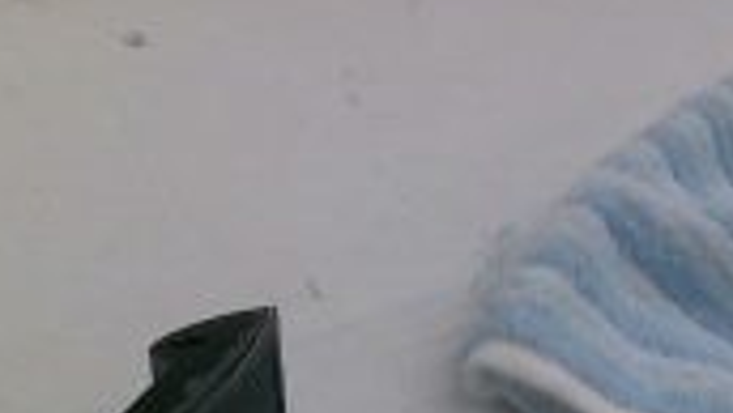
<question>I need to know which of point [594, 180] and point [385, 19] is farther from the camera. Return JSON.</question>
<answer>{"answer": "point [385, 19]"}</answer>
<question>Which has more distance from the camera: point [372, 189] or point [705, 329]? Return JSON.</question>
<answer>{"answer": "point [372, 189]"}</answer>
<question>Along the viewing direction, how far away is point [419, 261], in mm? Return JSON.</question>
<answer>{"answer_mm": 200}</answer>
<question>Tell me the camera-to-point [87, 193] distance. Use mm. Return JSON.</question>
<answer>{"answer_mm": 209}</answer>
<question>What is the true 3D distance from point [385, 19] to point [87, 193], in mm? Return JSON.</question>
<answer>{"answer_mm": 112}</answer>
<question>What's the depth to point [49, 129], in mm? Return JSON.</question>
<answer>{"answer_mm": 225}</answer>
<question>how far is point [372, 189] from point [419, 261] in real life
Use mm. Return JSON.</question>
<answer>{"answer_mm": 26}</answer>
